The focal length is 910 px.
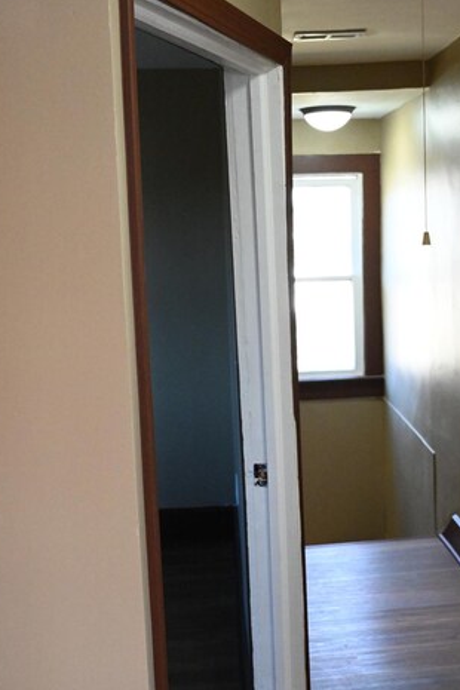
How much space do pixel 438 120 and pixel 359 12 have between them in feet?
3.90

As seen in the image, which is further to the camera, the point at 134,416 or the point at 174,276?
the point at 174,276

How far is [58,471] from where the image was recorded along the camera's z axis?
4.90 feet

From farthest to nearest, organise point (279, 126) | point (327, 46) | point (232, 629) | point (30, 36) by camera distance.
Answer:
point (327, 46)
point (232, 629)
point (279, 126)
point (30, 36)

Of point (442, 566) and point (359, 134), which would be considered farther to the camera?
point (359, 134)

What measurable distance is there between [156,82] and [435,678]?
3.06 metres

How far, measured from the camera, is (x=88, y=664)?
1531mm

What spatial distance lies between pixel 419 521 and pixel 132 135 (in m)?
4.42

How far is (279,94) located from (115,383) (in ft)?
3.41

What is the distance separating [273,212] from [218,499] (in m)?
2.79

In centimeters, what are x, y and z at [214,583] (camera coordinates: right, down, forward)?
(-7, 110, 424)

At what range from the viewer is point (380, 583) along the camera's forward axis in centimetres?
420

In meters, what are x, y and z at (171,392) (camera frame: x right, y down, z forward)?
(-0.29, 0.24, 4.69)

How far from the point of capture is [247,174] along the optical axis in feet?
7.26

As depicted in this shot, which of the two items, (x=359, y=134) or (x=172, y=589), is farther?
(x=359, y=134)

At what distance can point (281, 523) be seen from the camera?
2294 millimetres

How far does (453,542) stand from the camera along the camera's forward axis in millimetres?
4523

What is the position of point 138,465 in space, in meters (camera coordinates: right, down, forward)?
(-0.15, 0.20, 1.55)

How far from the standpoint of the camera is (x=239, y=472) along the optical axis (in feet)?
7.92

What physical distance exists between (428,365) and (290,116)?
3.17 meters

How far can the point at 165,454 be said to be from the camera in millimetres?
4703

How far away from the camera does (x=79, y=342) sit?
1470 mm

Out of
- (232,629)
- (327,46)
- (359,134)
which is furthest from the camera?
(359,134)
